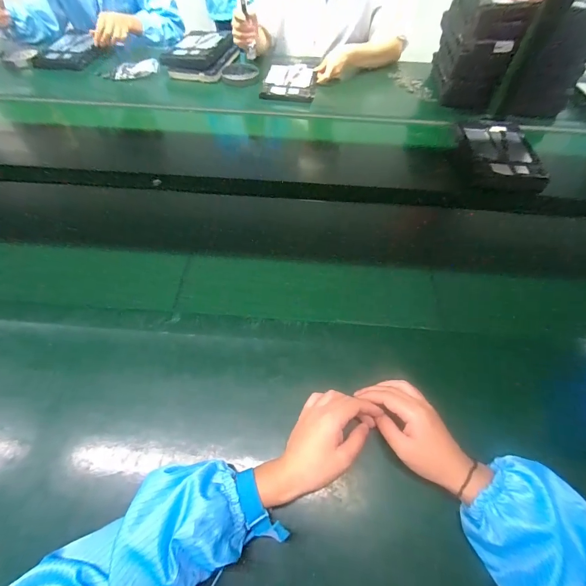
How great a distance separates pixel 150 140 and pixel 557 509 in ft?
5.15

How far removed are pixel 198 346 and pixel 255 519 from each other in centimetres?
22.8

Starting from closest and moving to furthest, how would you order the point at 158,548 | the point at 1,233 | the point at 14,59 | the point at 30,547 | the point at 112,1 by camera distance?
the point at 158,548 → the point at 30,547 → the point at 1,233 → the point at 14,59 → the point at 112,1

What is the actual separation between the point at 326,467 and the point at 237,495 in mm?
95

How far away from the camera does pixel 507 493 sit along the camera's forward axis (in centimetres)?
31.1

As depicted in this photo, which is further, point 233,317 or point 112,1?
point 112,1

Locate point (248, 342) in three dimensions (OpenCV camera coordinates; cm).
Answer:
(-6.6, 7.3, 45.7)

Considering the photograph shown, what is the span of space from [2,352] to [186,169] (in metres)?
1.16

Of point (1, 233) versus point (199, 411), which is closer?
point (199, 411)

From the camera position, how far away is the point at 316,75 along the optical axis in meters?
0.93

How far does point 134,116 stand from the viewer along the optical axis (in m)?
1.21

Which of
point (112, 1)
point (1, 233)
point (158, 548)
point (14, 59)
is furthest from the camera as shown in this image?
point (112, 1)

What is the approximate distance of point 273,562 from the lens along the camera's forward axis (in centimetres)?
32.3

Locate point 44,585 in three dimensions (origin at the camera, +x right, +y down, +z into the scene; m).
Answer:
(-0.205, 0.241, 0.253)

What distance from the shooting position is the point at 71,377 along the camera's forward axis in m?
0.42

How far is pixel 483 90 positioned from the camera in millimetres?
799

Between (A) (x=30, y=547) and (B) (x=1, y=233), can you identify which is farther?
(B) (x=1, y=233)

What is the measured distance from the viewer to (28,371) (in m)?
0.43

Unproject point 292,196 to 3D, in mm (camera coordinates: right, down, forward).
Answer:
(-2, -303, 967)

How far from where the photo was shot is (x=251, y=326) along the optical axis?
18.41 inches

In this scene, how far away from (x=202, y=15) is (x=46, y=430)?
62.24 inches

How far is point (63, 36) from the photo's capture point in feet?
3.55
